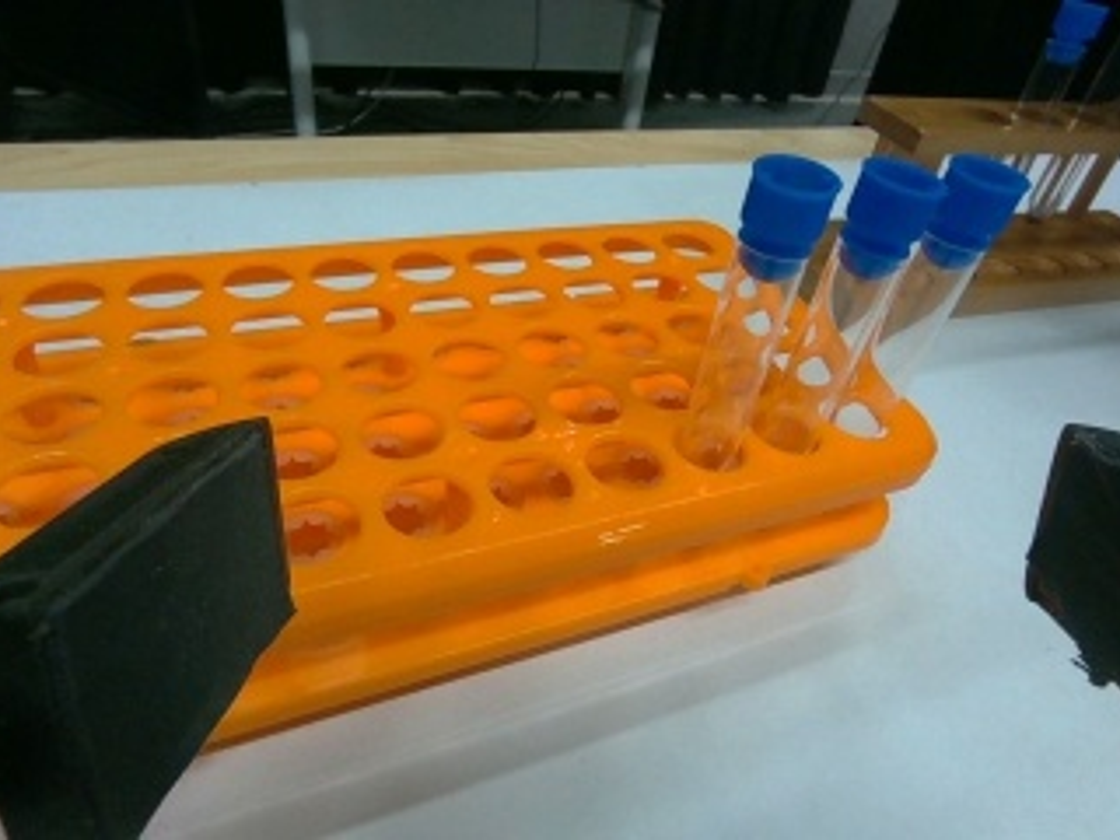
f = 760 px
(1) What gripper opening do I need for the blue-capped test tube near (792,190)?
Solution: 1.3 centimeters
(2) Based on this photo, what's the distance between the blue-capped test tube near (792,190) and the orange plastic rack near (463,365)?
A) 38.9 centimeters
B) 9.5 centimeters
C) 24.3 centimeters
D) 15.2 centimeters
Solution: B
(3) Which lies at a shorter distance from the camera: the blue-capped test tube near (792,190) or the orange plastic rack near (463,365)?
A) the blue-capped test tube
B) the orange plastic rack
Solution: A
